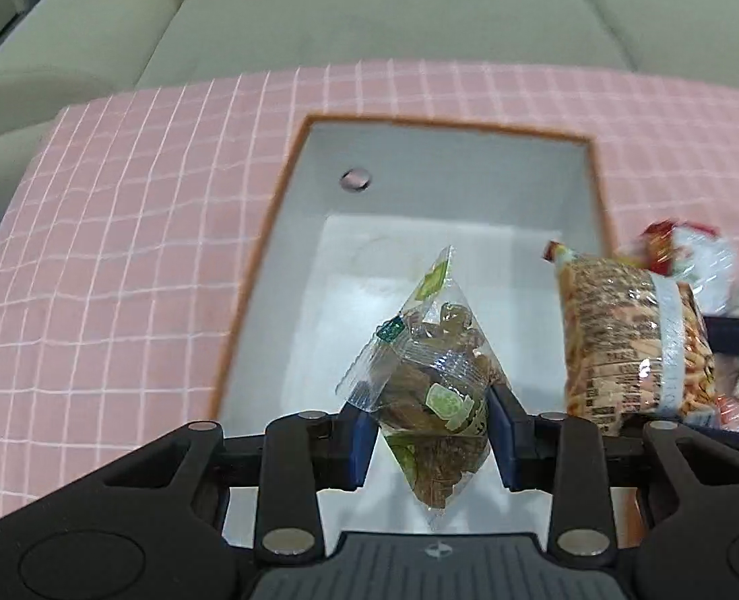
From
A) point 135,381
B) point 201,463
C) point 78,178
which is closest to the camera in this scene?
point 201,463

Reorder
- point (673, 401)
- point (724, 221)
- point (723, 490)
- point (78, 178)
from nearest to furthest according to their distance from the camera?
point (723, 490) → point (673, 401) → point (724, 221) → point (78, 178)

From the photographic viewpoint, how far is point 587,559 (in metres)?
0.058

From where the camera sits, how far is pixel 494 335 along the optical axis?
1.219 feet

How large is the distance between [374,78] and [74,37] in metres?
0.496

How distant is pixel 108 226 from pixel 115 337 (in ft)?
0.423

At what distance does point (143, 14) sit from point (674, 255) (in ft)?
2.752

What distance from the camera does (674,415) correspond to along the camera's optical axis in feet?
0.469

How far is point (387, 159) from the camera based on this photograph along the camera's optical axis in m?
0.380

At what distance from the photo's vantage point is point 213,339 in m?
0.380

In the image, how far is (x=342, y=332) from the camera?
1.265 ft

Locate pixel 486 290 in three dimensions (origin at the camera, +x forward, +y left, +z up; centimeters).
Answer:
(39.1, -9.2, 0.7)

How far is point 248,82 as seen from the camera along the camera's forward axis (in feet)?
1.830

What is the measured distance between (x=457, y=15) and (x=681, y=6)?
1.460 ft

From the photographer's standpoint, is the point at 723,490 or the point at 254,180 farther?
the point at 254,180

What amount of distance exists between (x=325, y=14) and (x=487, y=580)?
0.736 m

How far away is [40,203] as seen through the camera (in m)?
0.482

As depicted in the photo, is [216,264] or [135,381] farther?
[216,264]

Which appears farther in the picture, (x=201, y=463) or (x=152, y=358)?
(x=152, y=358)

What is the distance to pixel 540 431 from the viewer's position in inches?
4.32

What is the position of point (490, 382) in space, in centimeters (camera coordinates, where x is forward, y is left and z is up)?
(14.1, -3.4, -2.4)

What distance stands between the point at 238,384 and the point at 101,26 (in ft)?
2.288

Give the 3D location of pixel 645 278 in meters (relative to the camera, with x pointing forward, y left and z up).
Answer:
(0.170, -0.104, 0.008)
